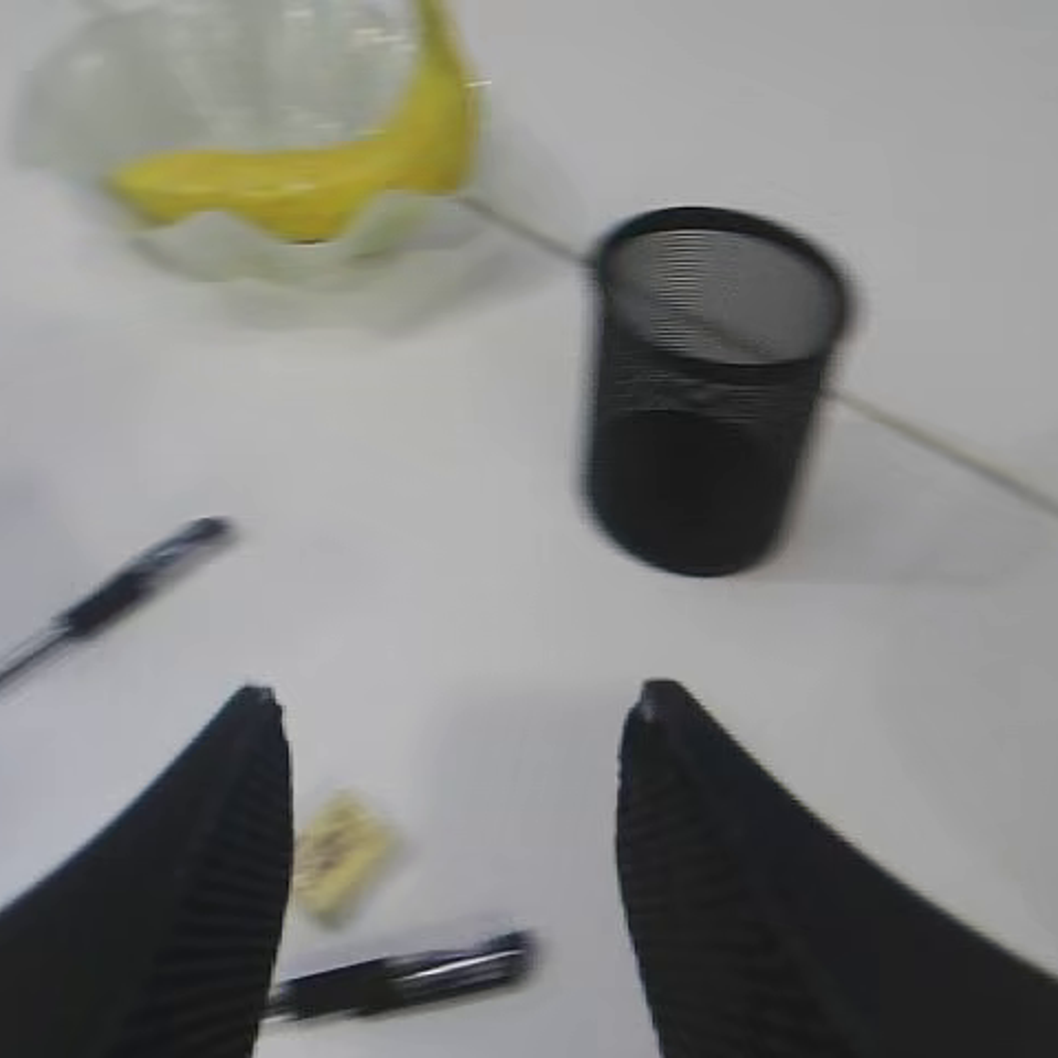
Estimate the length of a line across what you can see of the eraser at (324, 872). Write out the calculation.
Physical size ≈ 3.3 cm
Edges: (296, 906), (376, 812)
Apparent size = sqrt((376 - 296)^2 + (906 - 812)^2) = 123 px
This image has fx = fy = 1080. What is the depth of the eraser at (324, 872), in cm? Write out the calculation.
Depth = focal length * physical size / apparent size = 1080 * 3.3 / 123 = 29.0 cm
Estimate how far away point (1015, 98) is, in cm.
61.9
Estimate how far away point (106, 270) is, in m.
0.51
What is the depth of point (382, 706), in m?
0.35
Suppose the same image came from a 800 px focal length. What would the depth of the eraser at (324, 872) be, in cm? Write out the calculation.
Depth = focal length * physical size / apparent size = 800 * 3.3 / 123 = 21.5 cm
